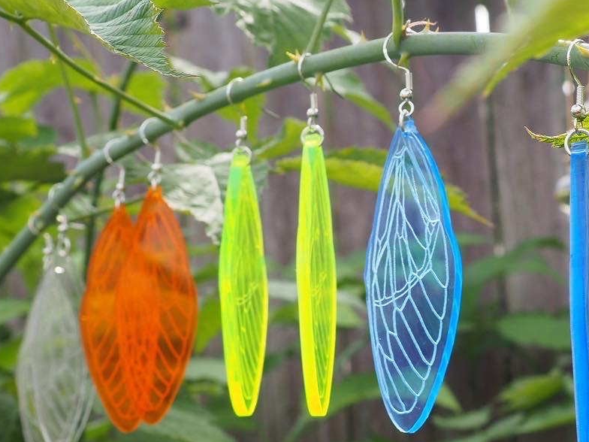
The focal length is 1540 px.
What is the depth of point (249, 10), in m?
0.303
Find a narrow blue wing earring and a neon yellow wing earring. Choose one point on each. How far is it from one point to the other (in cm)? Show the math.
Narrow blue wing earring: at (587, 302), depth ≈ 22.9 cm
Neon yellow wing earring: at (316, 267), depth ≈ 25.5 cm
Offset across the image ≈ 4.3 cm
Depth offset = 25.5 − 22.9 = 2.6 cm
Total distance = √(offset across the image² + depth offset²) = √(4.3² + 2.6²) = 5.0 cm
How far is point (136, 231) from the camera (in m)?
0.293
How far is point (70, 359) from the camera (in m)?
0.334
